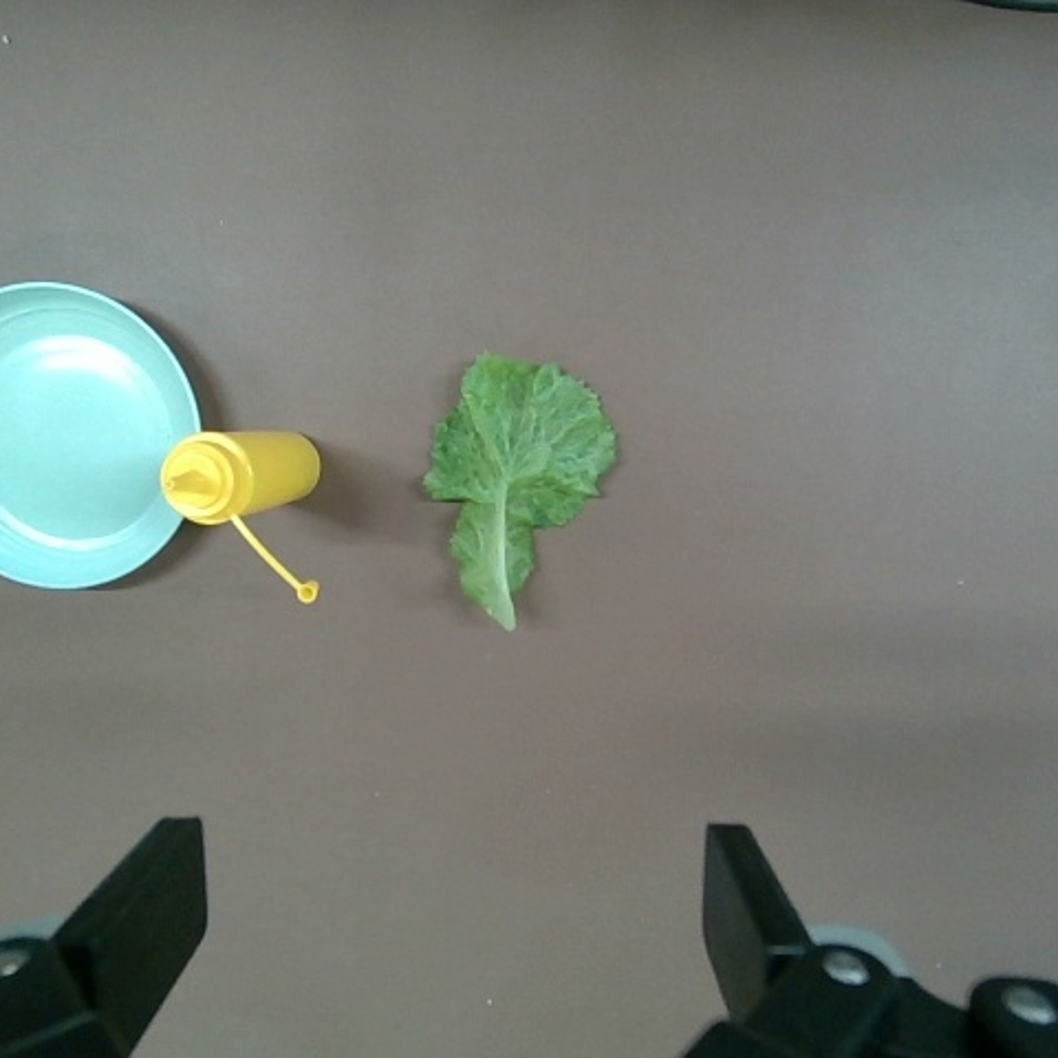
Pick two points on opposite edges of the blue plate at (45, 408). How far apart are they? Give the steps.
Real size ≈ 19.7 cm
Opposite edges: (17, 580), (77, 288)
Size in pixels = sqrt((77 - 17)^2 + (580 - 288)^2) = 298 px
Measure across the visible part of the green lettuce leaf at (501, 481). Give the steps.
Real size ≈ 14.0 cm
Opposite edges: (454, 557), (567, 375)
Size in pixels = sqrt((567 - 454)^2 + (557 - 375)^2) = 214 px
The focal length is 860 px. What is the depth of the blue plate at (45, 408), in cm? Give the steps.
Depth = focal length * real size / size in pixels = 860 * 19.7 / 298 = 56.9 cm
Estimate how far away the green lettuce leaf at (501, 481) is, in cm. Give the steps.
Depth = focal length * real size / size in pixels = 860 * 14.0 / 214 = 56.3 cm
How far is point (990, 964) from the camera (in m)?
0.61
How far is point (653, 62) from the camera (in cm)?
53.2
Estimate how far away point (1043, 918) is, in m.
0.60
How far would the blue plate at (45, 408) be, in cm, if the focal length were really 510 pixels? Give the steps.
Depth = focal length * real size / size in pixels = 510 * 19.7 / 298 = 33.7 cm
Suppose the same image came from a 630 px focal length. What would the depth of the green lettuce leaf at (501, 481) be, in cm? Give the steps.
Depth = focal length * real size / size in pixels = 630 * 14.0 / 214 = 41.2 cm
